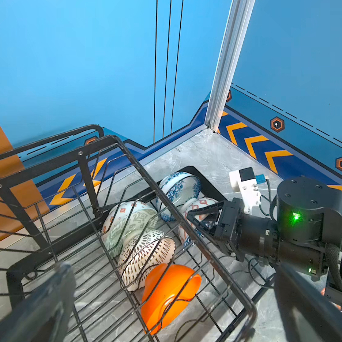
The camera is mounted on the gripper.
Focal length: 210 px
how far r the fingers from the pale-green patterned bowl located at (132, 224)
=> 28.9 cm.
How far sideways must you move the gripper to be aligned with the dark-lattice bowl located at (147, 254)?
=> 4.6 cm left.
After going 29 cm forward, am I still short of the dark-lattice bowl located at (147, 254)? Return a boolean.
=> False
